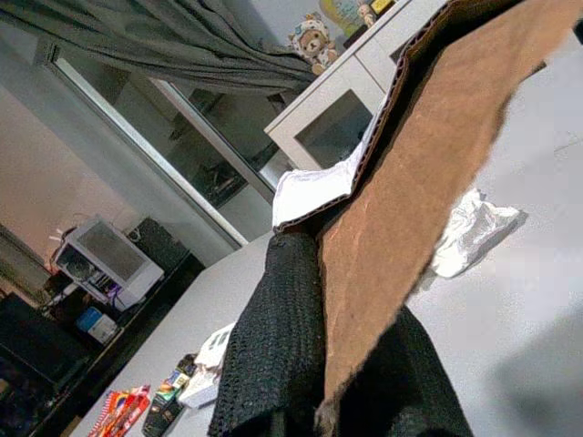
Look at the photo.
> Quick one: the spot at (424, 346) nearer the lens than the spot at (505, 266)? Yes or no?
yes
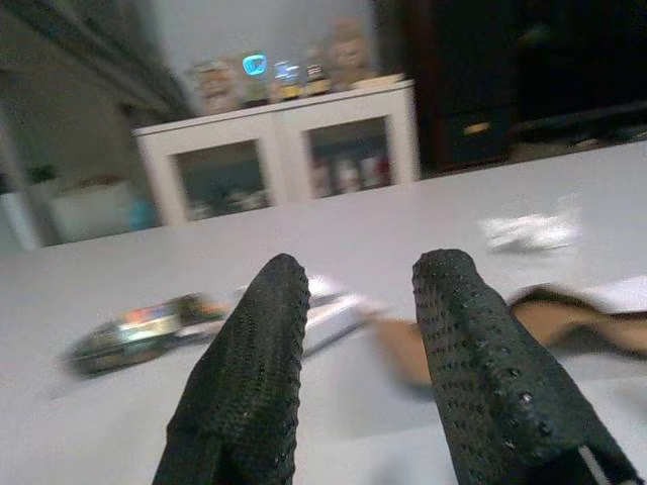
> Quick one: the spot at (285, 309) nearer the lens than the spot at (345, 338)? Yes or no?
yes
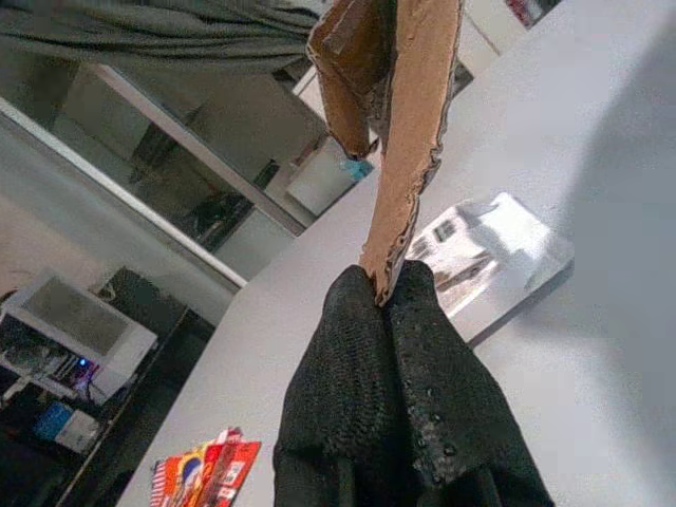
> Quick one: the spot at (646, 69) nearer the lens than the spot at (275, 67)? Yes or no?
yes
